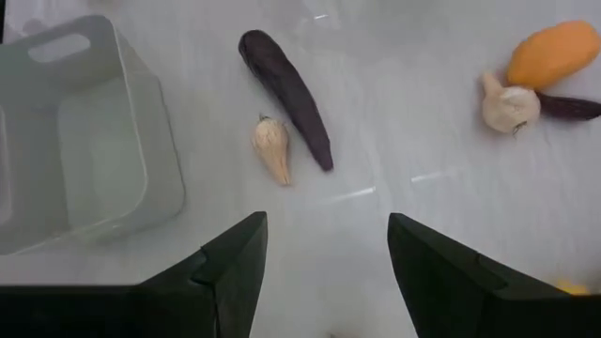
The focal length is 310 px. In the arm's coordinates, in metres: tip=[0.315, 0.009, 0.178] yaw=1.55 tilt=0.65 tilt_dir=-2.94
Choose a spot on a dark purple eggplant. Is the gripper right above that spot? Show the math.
Dark purple eggplant: pixel (272, 69)
Where the gripper would land: (346, 242)
Error right in the picture ≈ -0.063 m
Error up in the picture ≈ 0.164 m
Picture right, in the arm's axes = (cos(yaw), sin(yaw)) = (cos(1.55), sin(1.55)) = (0.021, 1.000)
Picture up, in the arm's axes = (-sin(yaw), cos(yaw)) = (-1.000, 0.021)
Move = error right × picture right + error up × picture up = -0.063 × (0.021, 1.000) + 0.164 × (-1.000, 0.021) = (-0.165, -0.060) m
Goal = tip + move = (0.315, 0.009) + (-0.165, -0.060) = (0.150, -0.051) m
Distance to move = √((-0.165)² + (-0.060)²) = 0.176 m
Lined up (within 0.02 m)? 0.176 ≥ 0.02, so no
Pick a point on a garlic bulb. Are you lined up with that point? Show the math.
Garlic bulb: pixel (512, 103)
Where the gripper would land: (346, 242)
Error right in the picture ≈ 0.147 m
Error up in the picture ≈ 0.114 m
Picture right, in the arm's axes = (cos(yaw), sin(yaw)) = (cos(1.55), sin(1.55)) = (0.021, 1.000)
Picture up, in the arm's axes = (-sin(yaw), cos(yaw)) = (-1.000, 0.021)
Move = error right × picture right + error up × picture up = 0.147 × (0.021, 1.000) + 0.114 × (-1.000, 0.021) = (-0.111, 0.149) m
Goal = tip + move = (0.315, 0.009) + (-0.111, 0.149) = (0.204, 0.158) m
Distance to move = √((-0.111)² + 0.149²) = 0.186 m
Lined up (within 0.02 m)? 0.186 ≥ 0.02, so no
